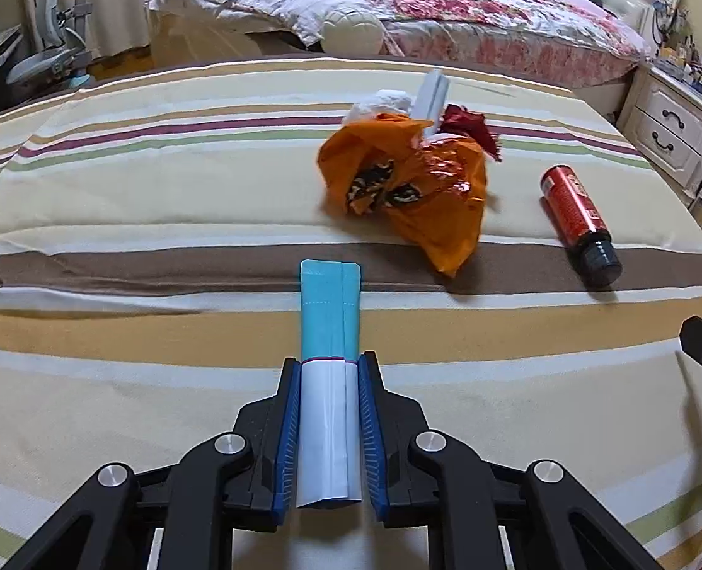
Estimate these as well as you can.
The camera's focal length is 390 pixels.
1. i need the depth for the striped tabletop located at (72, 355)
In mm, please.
It's roughly 121 millimetres from the lens.
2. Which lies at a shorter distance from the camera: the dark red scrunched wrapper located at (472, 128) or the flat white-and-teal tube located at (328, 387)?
Looks like the flat white-and-teal tube.
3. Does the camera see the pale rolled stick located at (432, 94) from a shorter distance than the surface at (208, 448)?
no
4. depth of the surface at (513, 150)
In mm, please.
Roughly 236 millimetres from the viewpoint.
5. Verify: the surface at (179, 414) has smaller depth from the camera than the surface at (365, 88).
yes
